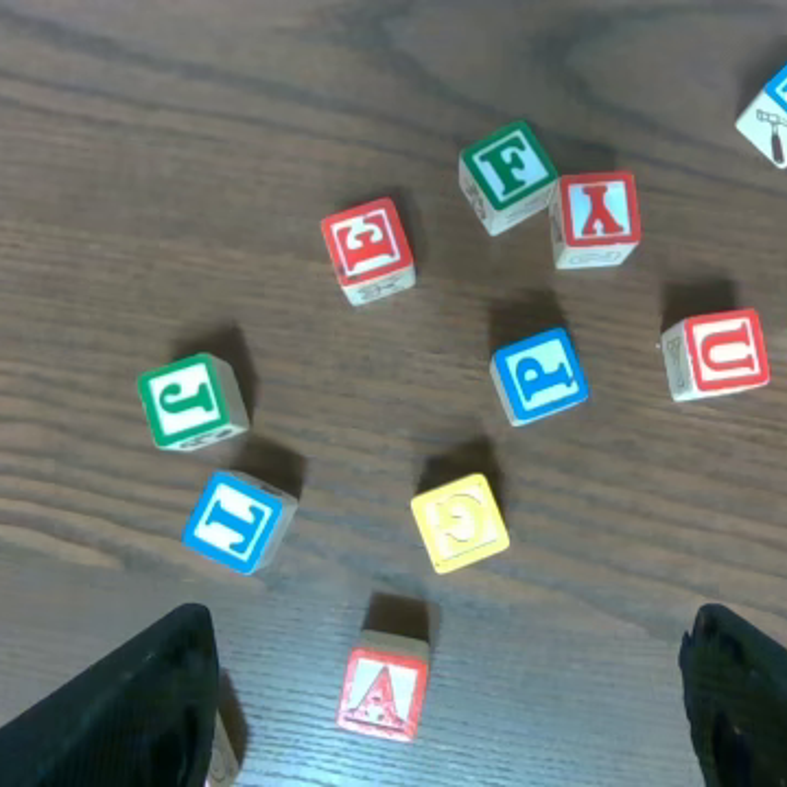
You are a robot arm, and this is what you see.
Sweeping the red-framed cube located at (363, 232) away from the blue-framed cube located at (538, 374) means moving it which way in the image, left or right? left
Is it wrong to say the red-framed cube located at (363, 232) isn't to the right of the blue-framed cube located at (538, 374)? no
